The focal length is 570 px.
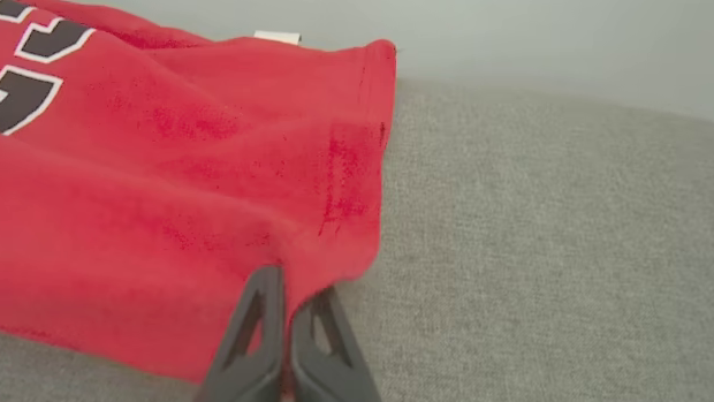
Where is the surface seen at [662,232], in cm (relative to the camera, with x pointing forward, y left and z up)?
(25.9, -13.5, -1.4)

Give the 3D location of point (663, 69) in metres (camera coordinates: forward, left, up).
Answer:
(0.463, -0.236, 0.100)

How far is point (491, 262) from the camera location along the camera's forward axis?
0.742 feet

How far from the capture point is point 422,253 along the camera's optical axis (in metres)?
0.222

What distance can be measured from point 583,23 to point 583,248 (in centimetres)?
25.6

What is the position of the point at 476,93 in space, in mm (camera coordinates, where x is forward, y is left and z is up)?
(314, -63, 57)

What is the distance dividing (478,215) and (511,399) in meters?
0.082

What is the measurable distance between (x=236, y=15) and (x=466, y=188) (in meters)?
0.267

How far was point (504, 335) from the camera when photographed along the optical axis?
203mm

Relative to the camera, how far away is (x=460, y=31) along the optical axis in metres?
0.445

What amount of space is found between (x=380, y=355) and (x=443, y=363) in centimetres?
2.2

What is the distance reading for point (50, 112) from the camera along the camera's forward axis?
217 millimetres

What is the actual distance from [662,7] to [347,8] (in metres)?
0.223

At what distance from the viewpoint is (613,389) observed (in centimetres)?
19.7

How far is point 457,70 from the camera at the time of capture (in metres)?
0.467

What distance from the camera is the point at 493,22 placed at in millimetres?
439

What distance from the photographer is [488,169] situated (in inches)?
10.47
